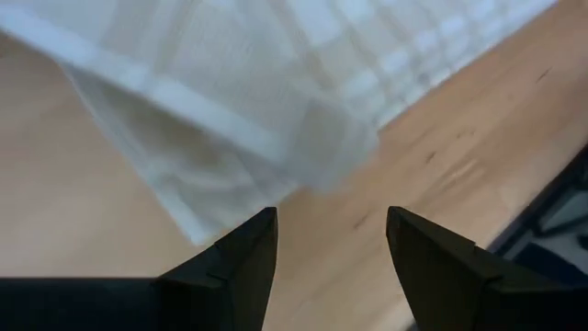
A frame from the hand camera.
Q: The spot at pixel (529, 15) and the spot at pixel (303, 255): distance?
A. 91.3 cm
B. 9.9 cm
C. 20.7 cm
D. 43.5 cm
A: C
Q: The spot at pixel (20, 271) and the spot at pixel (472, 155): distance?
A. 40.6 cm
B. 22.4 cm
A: B
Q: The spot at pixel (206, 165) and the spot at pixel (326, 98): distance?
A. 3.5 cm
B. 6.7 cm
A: B
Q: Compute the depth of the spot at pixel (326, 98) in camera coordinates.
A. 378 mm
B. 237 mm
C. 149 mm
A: C
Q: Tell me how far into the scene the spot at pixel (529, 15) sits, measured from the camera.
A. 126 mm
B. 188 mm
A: B
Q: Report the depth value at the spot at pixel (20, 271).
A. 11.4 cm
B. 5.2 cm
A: A
